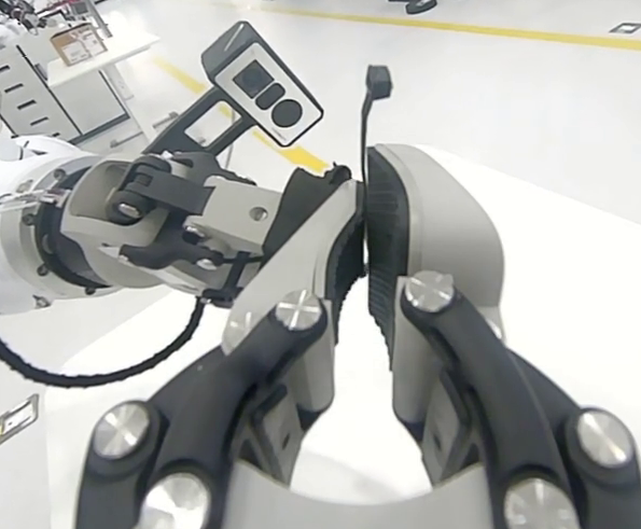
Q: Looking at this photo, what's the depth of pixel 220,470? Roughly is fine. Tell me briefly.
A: Measured from the camera, pixel 220,470 is 71 millimetres away.
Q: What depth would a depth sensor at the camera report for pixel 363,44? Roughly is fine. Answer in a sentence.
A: Relative to the camera, pixel 363,44 sits at a depth of 3086 millimetres.
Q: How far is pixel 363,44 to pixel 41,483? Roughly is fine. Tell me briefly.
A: The distance of pixel 363,44 from pixel 41,483 is about 2822 millimetres.
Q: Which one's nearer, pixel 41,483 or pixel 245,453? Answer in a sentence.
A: In the comparison between pixel 41,483 and pixel 245,453, the closer to the camera is pixel 245,453.
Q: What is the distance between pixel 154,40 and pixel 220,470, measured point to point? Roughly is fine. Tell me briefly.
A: The distance from pixel 154,40 to pixel 220,470 is 2870 millimetres.
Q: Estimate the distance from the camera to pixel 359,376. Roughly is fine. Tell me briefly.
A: Measured from the camera, pixel 359,376 is 478 millimetres away.
